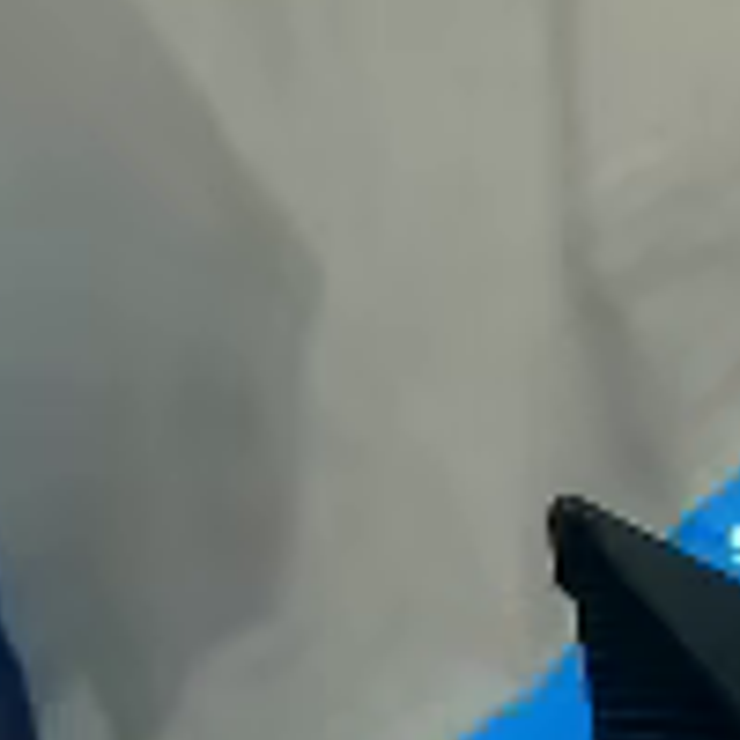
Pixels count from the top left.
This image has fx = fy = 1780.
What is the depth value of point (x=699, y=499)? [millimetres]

approx. 268 mm

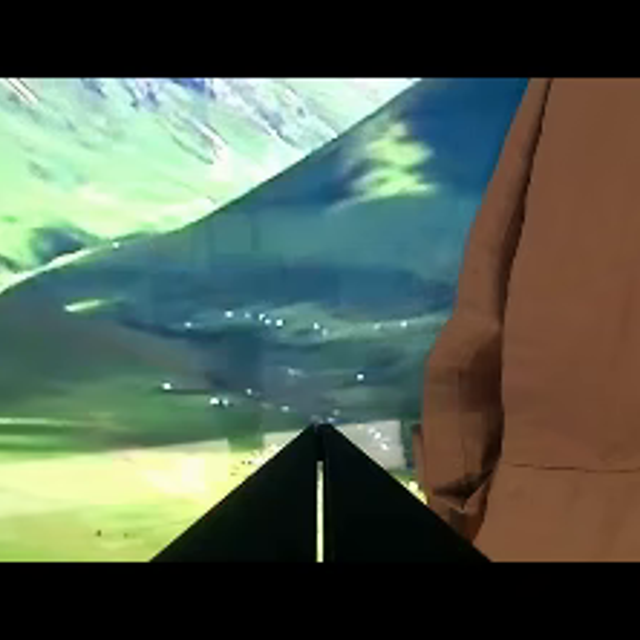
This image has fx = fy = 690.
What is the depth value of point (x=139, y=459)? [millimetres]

approx. 287 mm

